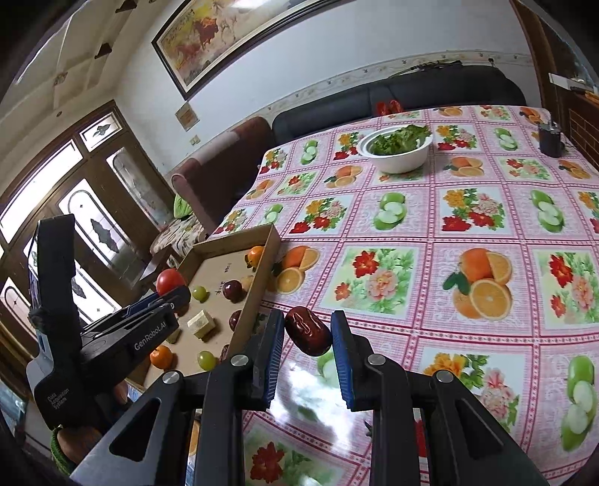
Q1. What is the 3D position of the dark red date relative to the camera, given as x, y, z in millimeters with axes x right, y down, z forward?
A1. [1, 41, 116]

